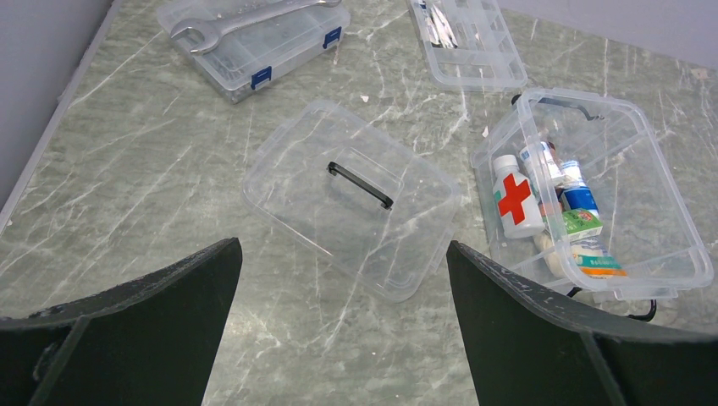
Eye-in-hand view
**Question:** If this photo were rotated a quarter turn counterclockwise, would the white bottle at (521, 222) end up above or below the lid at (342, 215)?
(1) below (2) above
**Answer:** (2)

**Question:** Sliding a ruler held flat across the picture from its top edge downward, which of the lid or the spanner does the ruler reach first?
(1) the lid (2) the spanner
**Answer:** (2)

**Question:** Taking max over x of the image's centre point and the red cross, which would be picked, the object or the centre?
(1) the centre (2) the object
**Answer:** (2)

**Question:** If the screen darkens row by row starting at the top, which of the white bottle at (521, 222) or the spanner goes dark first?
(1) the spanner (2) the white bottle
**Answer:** (1)

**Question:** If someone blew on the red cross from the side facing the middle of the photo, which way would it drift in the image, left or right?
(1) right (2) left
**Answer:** (1)

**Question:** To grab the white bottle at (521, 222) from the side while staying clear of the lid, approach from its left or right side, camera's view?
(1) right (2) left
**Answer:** (1)

